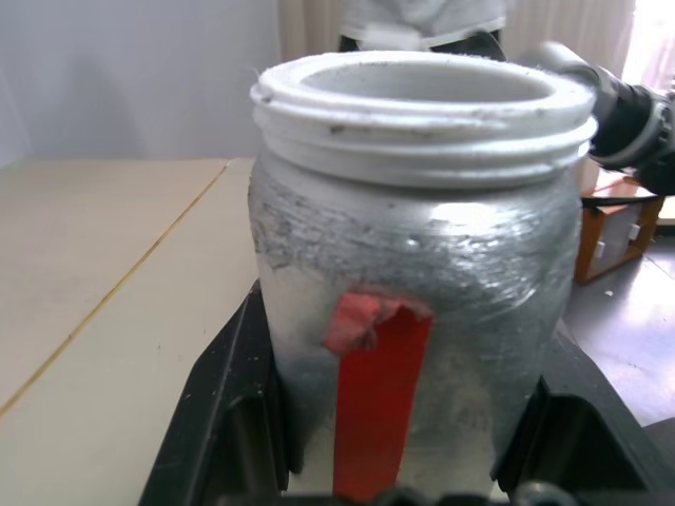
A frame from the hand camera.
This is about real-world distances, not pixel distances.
Straight-line distance, point x=415, y=89 to point x=335, y=426: 5 cm.
The distance between the lens and point x=585, y=27 is 92 cm.
Depth-wise, of point x=415, y=89 and point x=115, y=308, the nearer is point x=415, y=89.
Relative to the camera, point x=533, y=207 sits at a depth of 5 cm.
Point x=297, y=490 is at a depth of 7 cm.
The z-distance from the camera to point x=612, y=161 is 33 cm.
The z-distance from the camera to point x=335, y=426 is 6 cm.
The distance separating point x=115, y=308 and point x=585, y=27 is roughly 110 cm.
